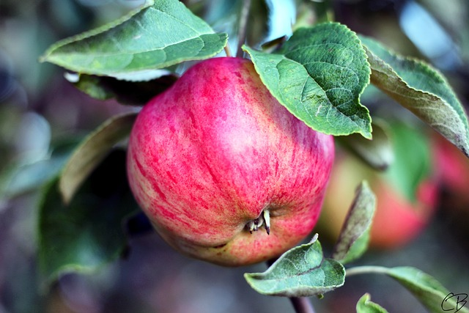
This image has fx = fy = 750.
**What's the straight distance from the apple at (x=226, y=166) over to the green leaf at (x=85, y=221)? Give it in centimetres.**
About 11.3 cm, straight-line.

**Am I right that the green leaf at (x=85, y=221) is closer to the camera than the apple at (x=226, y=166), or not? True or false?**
false

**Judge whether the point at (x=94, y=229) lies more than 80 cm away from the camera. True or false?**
false

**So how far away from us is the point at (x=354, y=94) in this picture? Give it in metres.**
About 0.239 m from the camera.

